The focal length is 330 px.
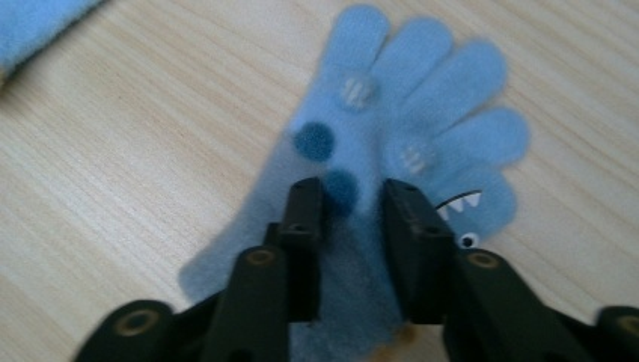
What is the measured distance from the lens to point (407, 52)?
0.116 meters

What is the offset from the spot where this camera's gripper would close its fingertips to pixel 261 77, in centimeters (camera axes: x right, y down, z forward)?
(-3.0, -4.4, 0.7)

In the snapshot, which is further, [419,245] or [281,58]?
[281,58]

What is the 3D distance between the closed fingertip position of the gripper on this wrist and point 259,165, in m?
0.032

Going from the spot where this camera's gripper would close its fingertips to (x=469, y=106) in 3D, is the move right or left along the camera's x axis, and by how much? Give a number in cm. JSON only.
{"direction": "right", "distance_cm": 4.4}

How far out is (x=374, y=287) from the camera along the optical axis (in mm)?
88

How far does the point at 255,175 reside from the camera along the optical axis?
0.116 metres

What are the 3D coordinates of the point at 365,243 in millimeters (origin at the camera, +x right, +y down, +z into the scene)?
(13, 17, 91)

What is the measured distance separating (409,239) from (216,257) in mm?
66

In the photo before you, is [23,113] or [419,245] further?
[23,113]

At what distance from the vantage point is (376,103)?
0.095 metres

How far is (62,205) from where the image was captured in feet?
0.382

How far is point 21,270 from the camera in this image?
115mm

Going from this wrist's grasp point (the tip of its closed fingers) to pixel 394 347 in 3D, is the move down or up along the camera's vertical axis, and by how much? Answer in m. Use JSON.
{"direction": "down", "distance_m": 0.040}

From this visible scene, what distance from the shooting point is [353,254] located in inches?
3.55

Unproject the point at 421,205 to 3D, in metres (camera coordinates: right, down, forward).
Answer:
(0.025, 0.006, 0.080)

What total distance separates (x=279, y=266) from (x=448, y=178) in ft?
0.243

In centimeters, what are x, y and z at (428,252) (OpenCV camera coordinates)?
(2.3, 1.5, 6.7)

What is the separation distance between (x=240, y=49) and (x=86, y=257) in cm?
9.2

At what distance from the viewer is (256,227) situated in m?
0.098

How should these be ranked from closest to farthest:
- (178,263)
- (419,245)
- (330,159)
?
(419,245)
(330,159)
(178,263)

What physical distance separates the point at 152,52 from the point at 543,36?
14.3cm

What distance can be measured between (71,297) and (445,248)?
12.4 cm

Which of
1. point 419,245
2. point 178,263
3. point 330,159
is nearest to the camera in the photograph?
point 419,245

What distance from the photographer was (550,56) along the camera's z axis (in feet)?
0.383

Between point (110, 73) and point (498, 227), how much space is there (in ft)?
0.491
